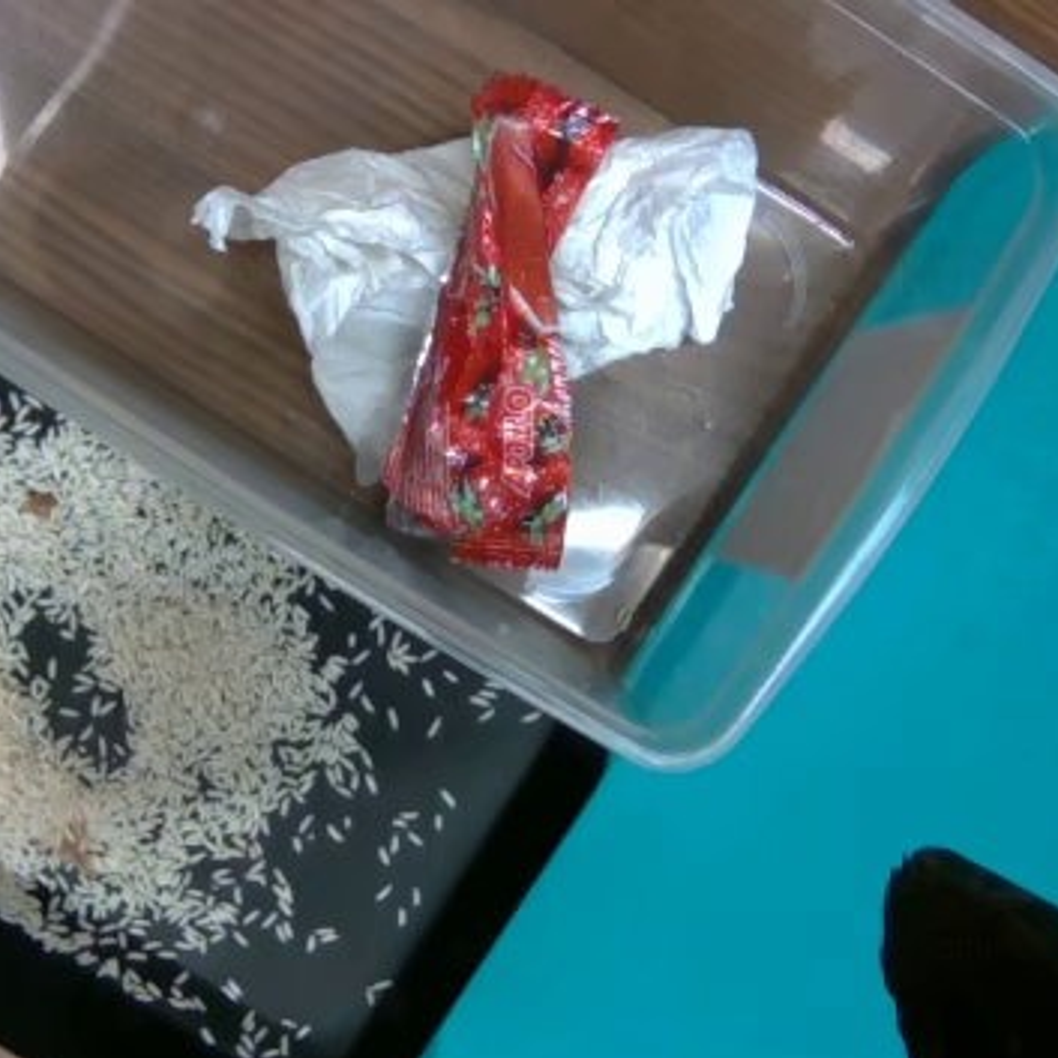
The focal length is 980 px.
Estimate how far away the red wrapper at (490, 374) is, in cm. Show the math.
True size ≈ 13.2 cm
Edge pixels: (467, 562), (528, 80)
Size in pixels = √((528 - 467)² + (562 - 80)²) = 486 px
Distance from the camera = focal length × true size / size in pixels = 980 × 13.2 / 486 = 26.6 cm
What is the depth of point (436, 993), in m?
0.32
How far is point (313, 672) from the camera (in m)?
0.32
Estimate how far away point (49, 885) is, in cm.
32.3
